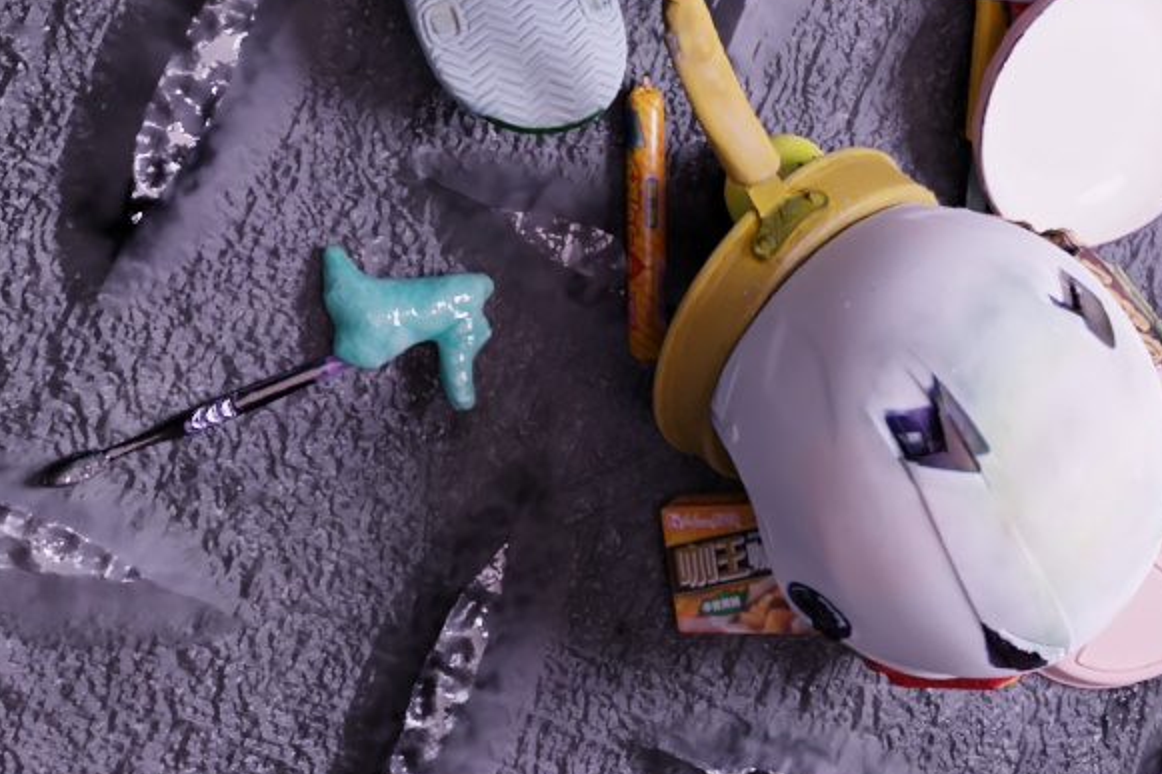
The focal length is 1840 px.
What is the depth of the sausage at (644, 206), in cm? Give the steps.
Edge pixels: (646, 82), (644, 364)
True span ≈ 15.8 cm
Apparent span = √((646 − 644)² + (364 − 82)²) = 282 px
Distance from the camera = focal length × true span ÷ apparent span = 1840 × 15.8 ÷ 282 = 103.1 cm
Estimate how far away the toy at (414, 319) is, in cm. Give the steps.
Edge pixels: (324, 302), (491, 334)
True span ≈ 9.0 cm
Apparent span = √((491 − 324)² + (334 − 302)²) = 170 px
Distance from the camera = focal length × true span ÷ apparent span = 1840 × 9.0 ÷ 170 = 97.4 cm
